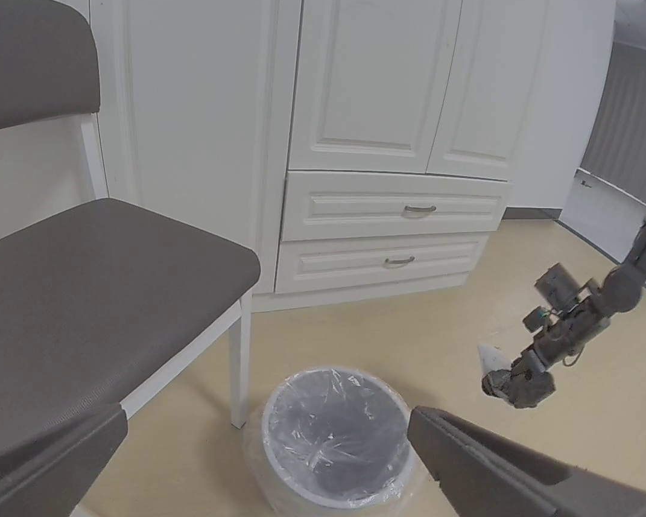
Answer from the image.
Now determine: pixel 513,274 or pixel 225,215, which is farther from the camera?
pixel 513,274

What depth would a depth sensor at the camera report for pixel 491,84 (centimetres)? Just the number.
77.1

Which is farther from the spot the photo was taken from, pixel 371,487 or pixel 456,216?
pixel 456,216

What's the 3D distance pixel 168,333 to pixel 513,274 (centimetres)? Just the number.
156.4

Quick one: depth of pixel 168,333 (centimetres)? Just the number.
26.6

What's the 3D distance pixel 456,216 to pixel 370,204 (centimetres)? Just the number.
33.4

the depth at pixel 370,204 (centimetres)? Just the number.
82.5

